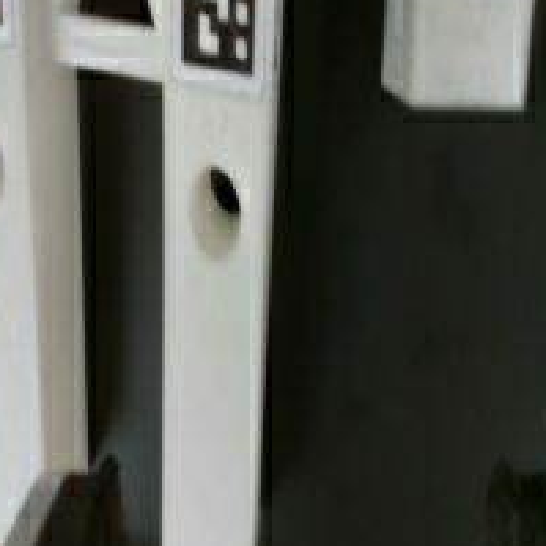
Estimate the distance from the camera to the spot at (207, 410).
The camera depth at the spot at (207, 410) is 14 centimeters.

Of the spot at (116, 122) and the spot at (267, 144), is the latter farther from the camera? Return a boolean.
false

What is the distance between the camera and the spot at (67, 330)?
The spot at (67, 330) sits 15 centimeters from the camera.

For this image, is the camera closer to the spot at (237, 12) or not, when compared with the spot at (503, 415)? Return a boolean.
true

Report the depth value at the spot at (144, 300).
The spot at (144, 300) has a depth from the camera of 16 centimeters.

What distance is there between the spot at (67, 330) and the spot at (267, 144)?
The spot at (267, 144) lies at a distance from the spot at (67, 330) of about 8 centimeters.

